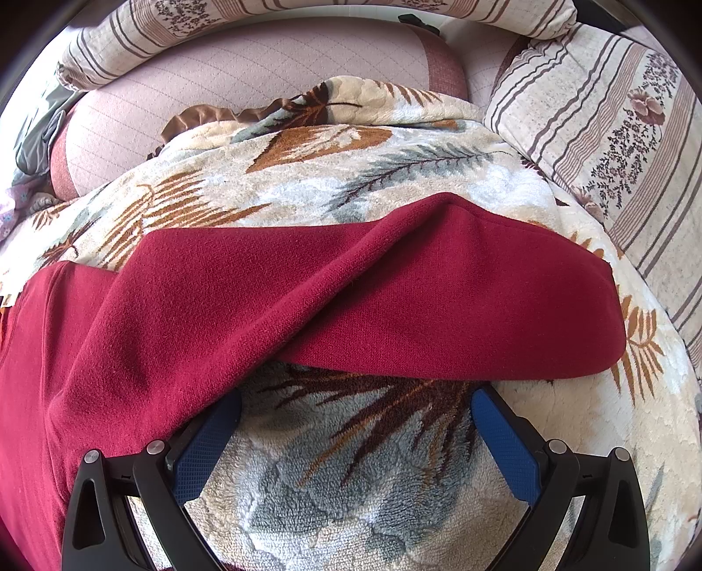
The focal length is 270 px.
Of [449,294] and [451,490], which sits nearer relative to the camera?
[451,490]

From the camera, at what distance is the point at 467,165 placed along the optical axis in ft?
0.729

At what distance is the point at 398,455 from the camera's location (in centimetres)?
8.8

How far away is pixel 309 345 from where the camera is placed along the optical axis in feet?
0.326

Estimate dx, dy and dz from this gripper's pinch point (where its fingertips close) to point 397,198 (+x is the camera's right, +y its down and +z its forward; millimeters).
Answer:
(29, -115, 44)

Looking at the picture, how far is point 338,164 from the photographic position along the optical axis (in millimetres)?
215

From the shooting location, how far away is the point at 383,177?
0.649 ft

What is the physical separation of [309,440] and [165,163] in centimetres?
34.8

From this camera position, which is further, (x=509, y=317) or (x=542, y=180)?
(x=542, y=180)

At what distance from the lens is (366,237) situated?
0.383ft

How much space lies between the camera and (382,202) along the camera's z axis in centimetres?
16.8

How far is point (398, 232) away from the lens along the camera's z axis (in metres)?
0.116

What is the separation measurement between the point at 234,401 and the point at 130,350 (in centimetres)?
4.9

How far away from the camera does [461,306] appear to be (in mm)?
112

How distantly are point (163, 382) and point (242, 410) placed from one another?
3.5 centimetres

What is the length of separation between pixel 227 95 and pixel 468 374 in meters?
0.414

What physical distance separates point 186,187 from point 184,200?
1.10 inches

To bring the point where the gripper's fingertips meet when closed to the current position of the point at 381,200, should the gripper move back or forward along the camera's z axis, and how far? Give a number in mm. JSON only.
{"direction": "forward", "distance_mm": 40}

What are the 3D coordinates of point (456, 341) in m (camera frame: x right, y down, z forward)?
(0.042, 0.012, 0.105)

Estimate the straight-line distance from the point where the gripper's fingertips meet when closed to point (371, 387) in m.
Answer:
0.026

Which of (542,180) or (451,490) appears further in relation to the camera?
(542,180)

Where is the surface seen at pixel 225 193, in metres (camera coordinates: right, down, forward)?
(-0.103, -0.096, 0.186)

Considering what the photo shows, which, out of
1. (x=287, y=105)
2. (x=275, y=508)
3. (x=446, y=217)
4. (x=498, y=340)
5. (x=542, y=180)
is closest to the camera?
(x=275, y=508)

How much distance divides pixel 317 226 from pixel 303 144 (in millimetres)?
189

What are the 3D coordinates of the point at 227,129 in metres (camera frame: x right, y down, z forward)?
(-0.160, -0.233, 0.260)

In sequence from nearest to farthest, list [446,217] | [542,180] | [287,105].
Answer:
1. [446,217]
2. [542,180]
3. [287,105]

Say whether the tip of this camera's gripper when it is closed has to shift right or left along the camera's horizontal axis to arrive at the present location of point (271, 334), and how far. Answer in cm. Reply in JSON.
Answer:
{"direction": "left", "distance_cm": 3.0}
